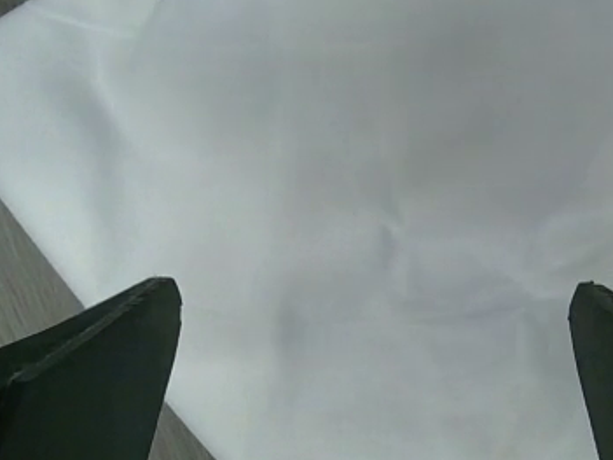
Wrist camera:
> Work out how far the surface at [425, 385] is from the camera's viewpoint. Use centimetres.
21.4 centimetres
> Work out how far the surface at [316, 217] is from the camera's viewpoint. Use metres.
0.198 metres
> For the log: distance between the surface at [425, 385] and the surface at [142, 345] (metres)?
0.109 metres
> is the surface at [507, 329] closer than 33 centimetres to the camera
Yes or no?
yes
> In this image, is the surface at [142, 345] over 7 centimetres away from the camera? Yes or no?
yes
